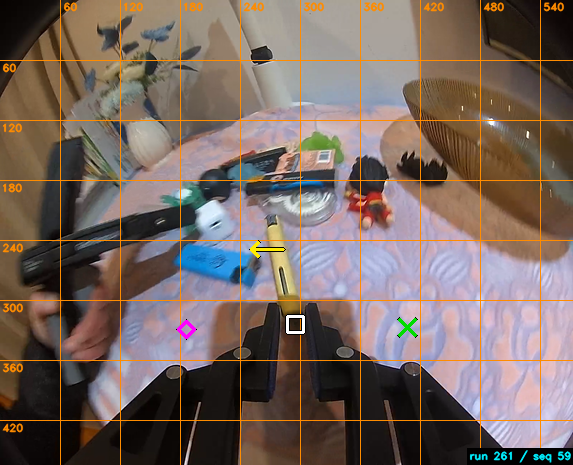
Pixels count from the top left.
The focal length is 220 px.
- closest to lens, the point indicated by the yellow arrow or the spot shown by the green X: spot shown by the green X
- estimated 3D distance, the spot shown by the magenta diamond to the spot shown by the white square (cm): 9
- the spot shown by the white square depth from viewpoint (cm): 13
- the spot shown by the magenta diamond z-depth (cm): 15
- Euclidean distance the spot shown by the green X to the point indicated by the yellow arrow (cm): 13
